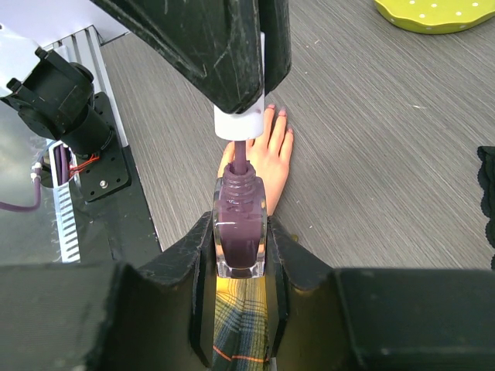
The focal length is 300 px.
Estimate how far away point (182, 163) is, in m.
0.422
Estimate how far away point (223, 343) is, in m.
0.270
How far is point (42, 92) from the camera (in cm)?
33.2
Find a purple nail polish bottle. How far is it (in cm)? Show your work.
Location: (240, 201)
Opposite edges: (213, 219), (266, 219)
Size in pixels = 266 - 213 = 53 px
Physical size ≈ 1.9 cm
Distance from the camera = focal length × physical size / size in pixels = 300 × 1.9 / 53 = 10.8 cm
